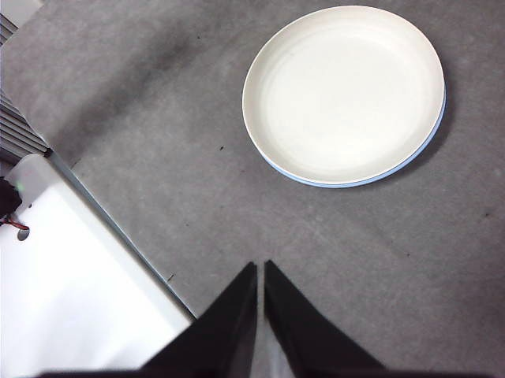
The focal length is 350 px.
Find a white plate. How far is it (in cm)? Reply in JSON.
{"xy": [344, 94], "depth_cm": 39.0}
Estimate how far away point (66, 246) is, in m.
0.431
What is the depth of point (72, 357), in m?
0.378
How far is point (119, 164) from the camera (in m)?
0.455
